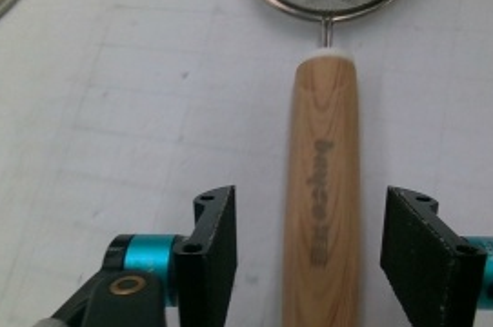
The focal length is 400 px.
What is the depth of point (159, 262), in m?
0.08
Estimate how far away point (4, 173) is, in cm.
16.5
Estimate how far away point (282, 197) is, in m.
0.14
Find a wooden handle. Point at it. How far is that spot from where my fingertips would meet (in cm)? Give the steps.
Where the fingertips would meet: pixel (306, 226), depth ≈ 11.4 cm
Wooden handle: pixel (322, 227), depth ≈ 11.6 cm
Forward = object depth − fingertip depth = 11.6 − 11.4 = 0.2 cm
Right of the fingertips ≈ 0.5 cm
Down from the fingertips ≈ 0.1 cm
Distance = √(forward² + right² + down²) = √(0.2² + 0.5² + 0.1²) = 0.5 cm
